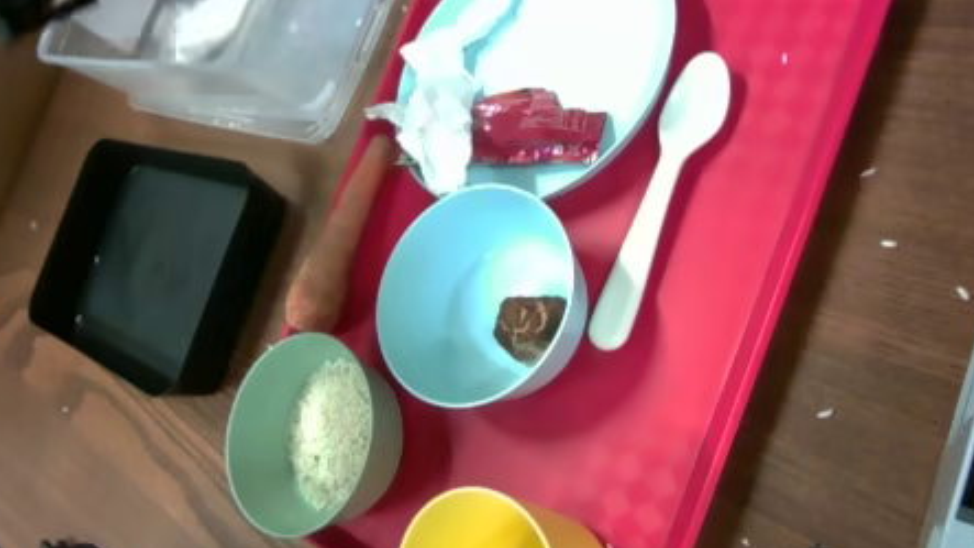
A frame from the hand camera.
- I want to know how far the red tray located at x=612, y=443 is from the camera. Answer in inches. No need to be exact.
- 14 in, roughly.
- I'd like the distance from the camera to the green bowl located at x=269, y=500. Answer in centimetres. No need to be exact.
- Close to 44 cm.
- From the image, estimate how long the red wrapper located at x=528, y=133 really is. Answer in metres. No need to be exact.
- Best guess, 0.08 m.
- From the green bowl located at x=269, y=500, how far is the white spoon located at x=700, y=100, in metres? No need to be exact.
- My estimate is 0.34 m.
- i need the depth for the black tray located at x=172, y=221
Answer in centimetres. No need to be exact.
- That's 63 cm.
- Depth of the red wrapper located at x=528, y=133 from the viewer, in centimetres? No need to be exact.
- It's about 41 cm away.
